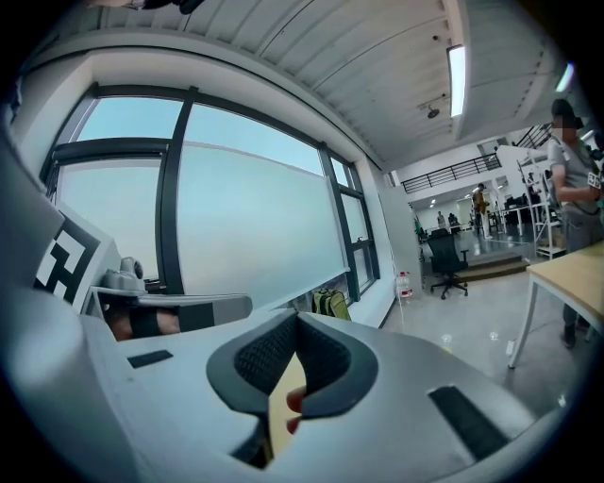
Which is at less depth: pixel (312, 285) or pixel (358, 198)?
pixel (312, 285)
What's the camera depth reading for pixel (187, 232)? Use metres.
~0.69 meters
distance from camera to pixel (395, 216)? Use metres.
~1.98 meters
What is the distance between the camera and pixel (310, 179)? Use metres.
~1.54 meters
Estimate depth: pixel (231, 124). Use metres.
~1.00 meters
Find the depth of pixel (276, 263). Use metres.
~1.07 meters
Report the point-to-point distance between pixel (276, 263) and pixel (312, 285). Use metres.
~0.43 meters
